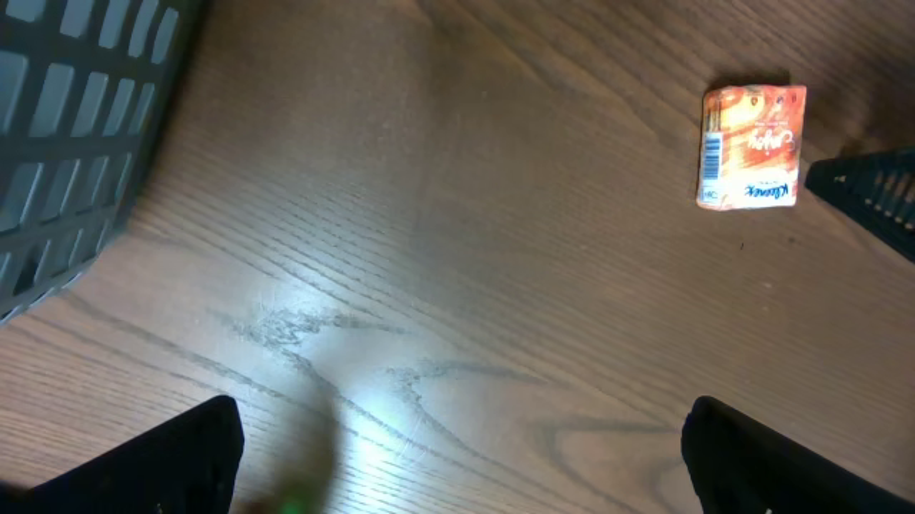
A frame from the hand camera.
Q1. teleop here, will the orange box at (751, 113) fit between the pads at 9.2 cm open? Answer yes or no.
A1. Yes.

